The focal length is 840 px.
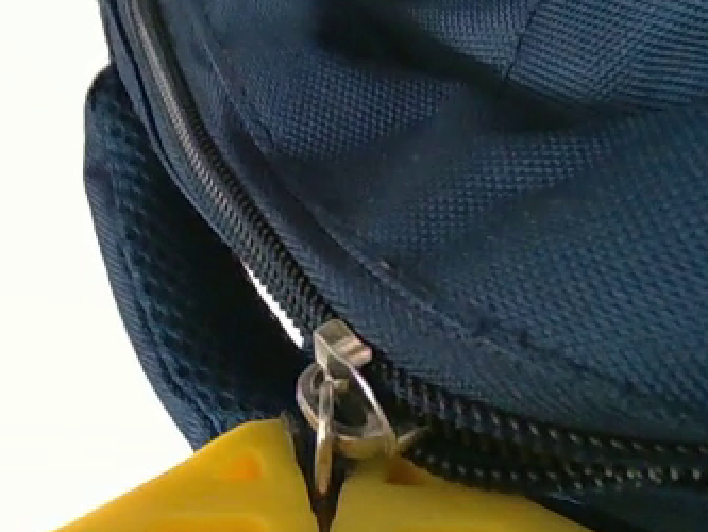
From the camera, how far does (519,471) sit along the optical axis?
0.257ft

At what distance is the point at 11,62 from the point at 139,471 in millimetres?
185

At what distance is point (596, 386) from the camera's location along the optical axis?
7.1 centimetres

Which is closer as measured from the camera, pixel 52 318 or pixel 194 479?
pixel 194 479

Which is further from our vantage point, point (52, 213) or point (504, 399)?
point (52, 213)

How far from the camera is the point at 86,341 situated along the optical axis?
0.297m

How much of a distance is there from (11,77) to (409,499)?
32.2 centimetres

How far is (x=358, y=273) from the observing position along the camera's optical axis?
0.084 meters

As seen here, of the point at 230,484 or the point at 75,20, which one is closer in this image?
the point at 230,484

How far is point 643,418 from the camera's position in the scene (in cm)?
7.0

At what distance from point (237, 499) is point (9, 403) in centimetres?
27.2

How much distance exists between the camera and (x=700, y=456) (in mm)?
72

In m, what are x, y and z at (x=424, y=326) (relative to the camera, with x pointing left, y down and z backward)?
(-0.006, 0.005, -0.078)

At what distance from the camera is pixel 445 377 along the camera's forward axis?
3.12 inches

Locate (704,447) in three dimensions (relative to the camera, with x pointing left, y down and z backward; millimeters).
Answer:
(-29, 15, -72)

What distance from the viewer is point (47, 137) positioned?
1.064 ft
